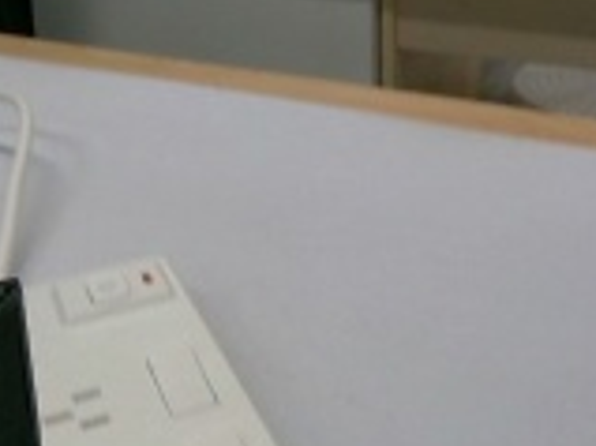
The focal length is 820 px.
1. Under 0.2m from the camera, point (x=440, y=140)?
No.
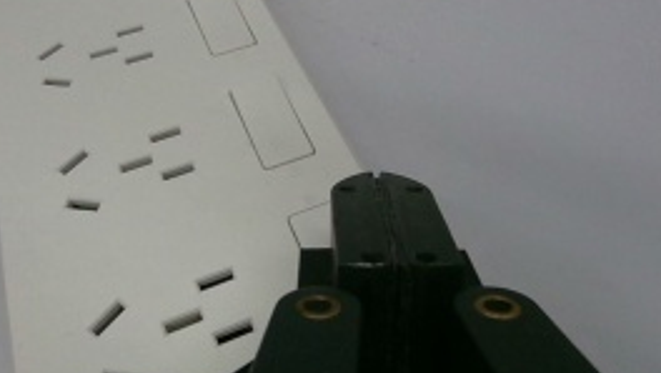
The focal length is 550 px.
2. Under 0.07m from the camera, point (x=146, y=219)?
No.
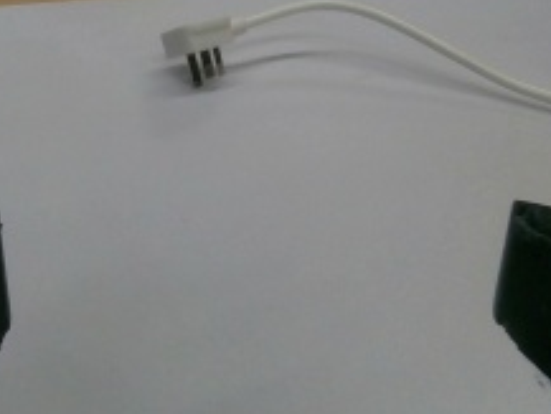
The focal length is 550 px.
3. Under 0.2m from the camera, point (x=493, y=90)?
No.
